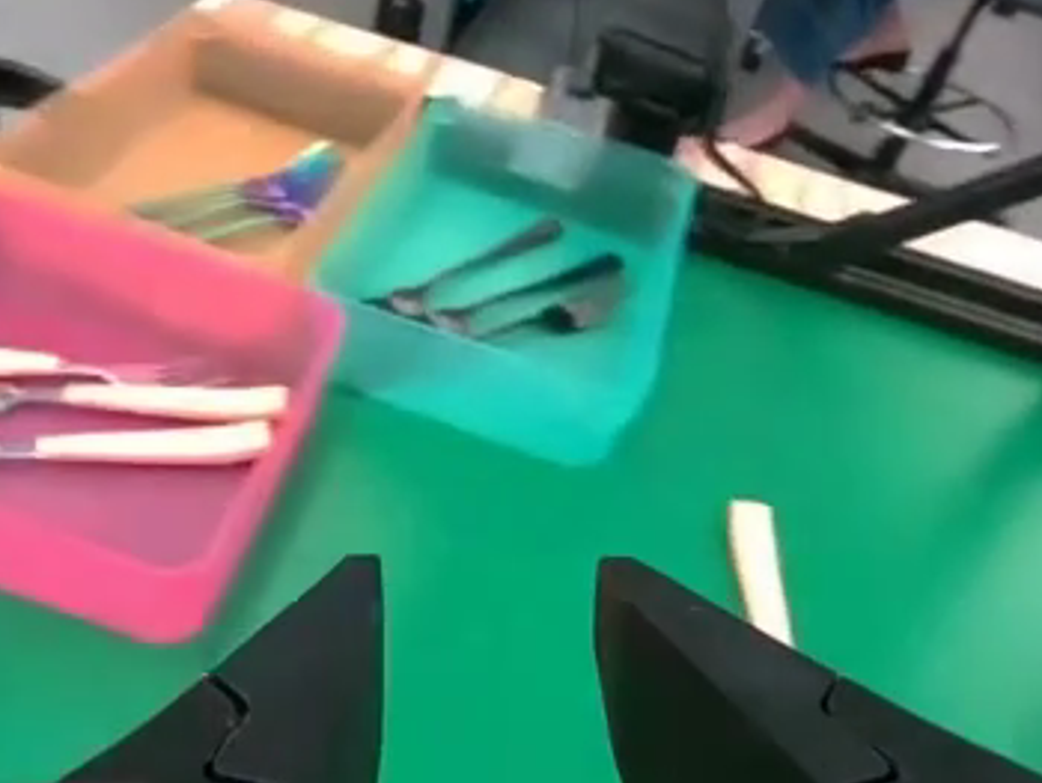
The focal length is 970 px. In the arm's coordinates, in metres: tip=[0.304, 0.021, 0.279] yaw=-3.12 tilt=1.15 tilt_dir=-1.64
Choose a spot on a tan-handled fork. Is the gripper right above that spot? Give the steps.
Tan-handled fork: at (138, 451)
Where the gripper would land: below the picture
Offset right in the picture ≈ -0.092 m
Offset up in the picture ≈ 0.264 m
Picture right, in the arm's axes = (cos(yaw), sin(yaw)) = (cos(-3.12), sin(-3.12)) = (-1.000, -0.022)
Picture up, in the arm's axes = (-sin(yaw), cos(yaw)) = (0.022, -1.000)
Move = offset right × picture right + offset up × picture up = -0.092 × (-1.000, -0.022) + 0.264 × (0.022, -1.000) = (0.098, -0.262) m
Goal = tip + move = (0.304, 0.021) + (0.098, -0.262) = (0.402, -0.241) m
Length of the move = √(0.098² + (-0.262)²) = 0.280 m
Lined up (within 0.02 m)? 0.280 ≥ 0.02, so no
